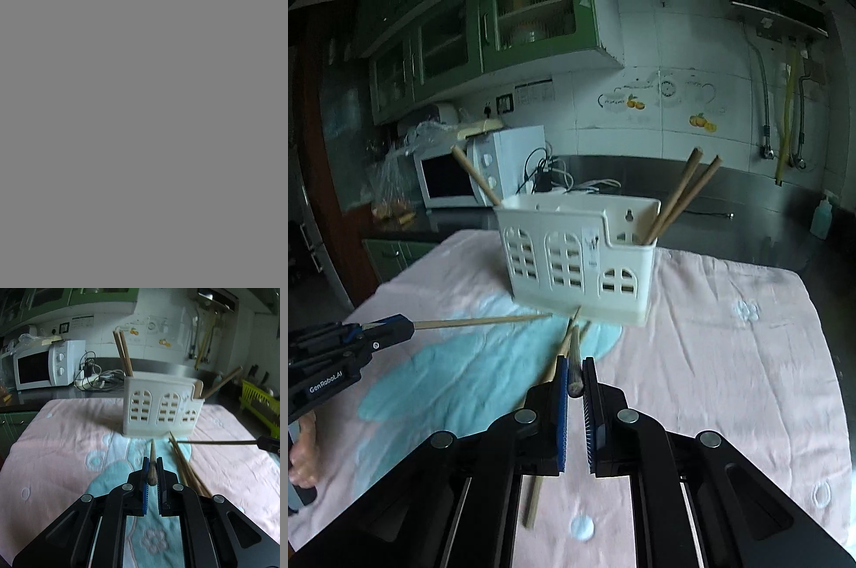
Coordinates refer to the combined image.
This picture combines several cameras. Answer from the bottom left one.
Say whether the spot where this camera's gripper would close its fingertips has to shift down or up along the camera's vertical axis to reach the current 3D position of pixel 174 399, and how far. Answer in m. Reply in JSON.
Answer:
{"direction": "up", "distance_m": 0.095}

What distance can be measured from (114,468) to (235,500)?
24.9 cm

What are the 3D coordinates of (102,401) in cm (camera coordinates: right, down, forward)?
(-13.5, -9.3, 46.2)

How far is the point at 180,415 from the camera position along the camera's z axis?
299mm

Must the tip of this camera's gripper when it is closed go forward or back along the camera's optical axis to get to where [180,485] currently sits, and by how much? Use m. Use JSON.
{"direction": "back", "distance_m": 0.052}

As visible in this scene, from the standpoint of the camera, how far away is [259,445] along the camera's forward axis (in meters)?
0.126

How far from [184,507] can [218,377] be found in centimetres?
108.3

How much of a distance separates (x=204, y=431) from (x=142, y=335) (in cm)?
82.8

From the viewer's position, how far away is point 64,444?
0.892 ft

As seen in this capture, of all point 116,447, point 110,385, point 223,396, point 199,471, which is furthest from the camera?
point 223,396

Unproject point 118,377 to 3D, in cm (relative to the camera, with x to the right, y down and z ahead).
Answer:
(-14.2, -31.9, 80.1)

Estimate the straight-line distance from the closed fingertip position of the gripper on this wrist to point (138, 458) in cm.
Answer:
14.1

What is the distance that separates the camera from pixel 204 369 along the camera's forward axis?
0.972 meters

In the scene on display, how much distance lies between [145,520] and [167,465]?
0.397ft

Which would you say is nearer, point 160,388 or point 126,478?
point 126,478

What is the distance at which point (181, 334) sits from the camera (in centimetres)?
79.9

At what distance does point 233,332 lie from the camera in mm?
654

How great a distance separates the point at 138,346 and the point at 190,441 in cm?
83.5

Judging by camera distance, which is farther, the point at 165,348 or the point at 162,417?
the point at 165,348

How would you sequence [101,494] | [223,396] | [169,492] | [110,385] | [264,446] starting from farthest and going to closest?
[223,396] > [110,385] > [101,494] > [264,446] > [169,492]

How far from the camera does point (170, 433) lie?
1.044 feet

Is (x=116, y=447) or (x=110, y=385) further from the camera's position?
(x=110, y=385)

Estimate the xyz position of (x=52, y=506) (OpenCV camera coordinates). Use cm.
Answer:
(-14.6, 12.6, 15.2)

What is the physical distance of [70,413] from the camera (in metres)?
0.379

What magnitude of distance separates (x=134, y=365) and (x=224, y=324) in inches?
34.98

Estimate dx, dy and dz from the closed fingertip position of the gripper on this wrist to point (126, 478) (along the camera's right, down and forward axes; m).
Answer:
(-0.038, 0.055, 0.095)

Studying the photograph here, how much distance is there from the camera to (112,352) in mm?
848
